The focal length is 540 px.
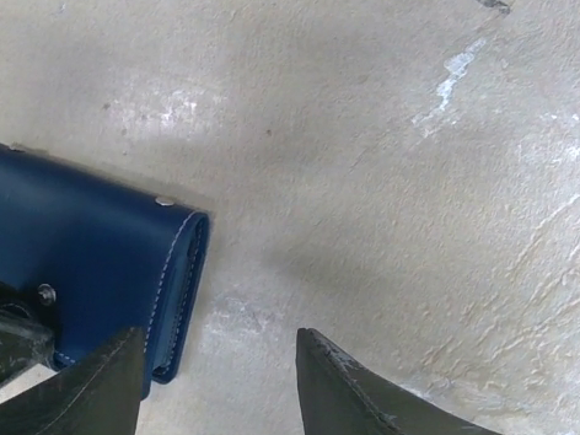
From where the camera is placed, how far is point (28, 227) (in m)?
0.199

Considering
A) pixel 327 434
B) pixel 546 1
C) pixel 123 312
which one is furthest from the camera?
pixel 123 312

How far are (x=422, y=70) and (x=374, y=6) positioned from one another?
25 millimetres

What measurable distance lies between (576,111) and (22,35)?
0.668 feet

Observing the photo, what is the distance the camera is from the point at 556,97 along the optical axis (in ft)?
0.540

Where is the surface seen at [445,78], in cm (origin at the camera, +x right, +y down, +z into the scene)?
(4.6, -4.2, 17.2)

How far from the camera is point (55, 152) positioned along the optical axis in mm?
215

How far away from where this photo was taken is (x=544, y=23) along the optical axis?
0.538 ft

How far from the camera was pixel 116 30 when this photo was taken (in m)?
0.202

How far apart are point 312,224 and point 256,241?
0.072 ft

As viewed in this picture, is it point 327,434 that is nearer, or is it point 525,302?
point 327,434

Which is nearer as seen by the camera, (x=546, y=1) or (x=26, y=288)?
(x=546, y=1)

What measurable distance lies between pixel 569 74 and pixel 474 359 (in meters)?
0.089

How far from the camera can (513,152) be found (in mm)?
169

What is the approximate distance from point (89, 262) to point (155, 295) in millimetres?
31

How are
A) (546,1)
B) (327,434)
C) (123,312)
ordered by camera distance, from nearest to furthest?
(327,434) < (546,1) < (123,312)

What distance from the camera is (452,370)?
0.588 feet

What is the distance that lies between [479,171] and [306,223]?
0.057 metres

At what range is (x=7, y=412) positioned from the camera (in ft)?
0.256

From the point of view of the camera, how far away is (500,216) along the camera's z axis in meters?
0.171

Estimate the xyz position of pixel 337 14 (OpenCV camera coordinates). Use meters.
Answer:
(0.014, -0.065, 0.179)

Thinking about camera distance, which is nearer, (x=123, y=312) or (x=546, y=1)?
(x=546, y=1)

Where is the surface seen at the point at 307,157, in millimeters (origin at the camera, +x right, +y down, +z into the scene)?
(5, -20, 186)
